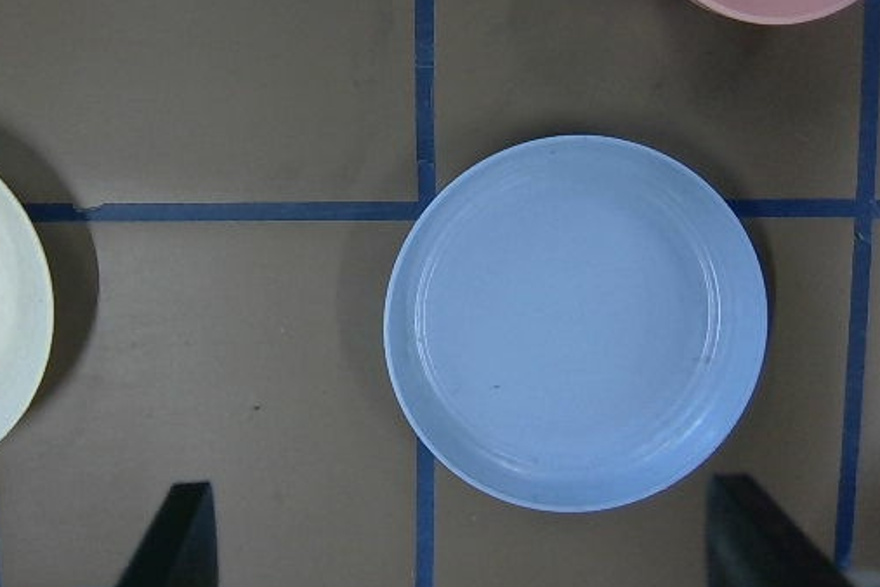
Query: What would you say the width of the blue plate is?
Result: 8.0 inches
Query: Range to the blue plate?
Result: 17.3 inches
